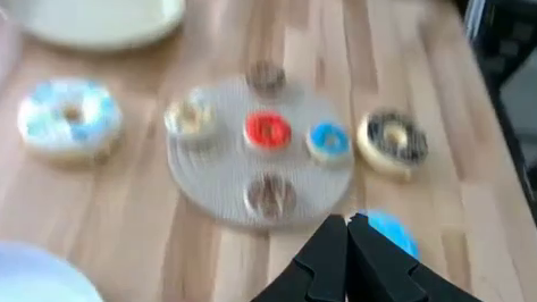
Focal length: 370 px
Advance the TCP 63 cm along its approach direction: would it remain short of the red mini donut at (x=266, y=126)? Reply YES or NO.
NO.

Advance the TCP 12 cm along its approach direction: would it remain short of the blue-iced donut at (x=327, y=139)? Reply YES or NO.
YES.

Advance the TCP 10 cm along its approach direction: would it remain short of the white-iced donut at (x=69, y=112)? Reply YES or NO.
YES.

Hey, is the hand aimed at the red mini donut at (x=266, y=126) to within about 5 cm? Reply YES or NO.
NO.

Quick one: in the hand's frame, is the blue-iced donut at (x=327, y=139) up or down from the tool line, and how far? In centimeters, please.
Down: 5 cm.

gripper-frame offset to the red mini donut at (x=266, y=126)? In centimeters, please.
Left: 6 cm, down: 3 cm, forward: 29 cm.

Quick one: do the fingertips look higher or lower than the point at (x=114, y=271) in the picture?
Higher.

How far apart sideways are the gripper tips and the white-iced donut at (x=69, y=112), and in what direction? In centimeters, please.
Left: 24 cm.

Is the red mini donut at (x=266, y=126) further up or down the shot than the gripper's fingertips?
Up.

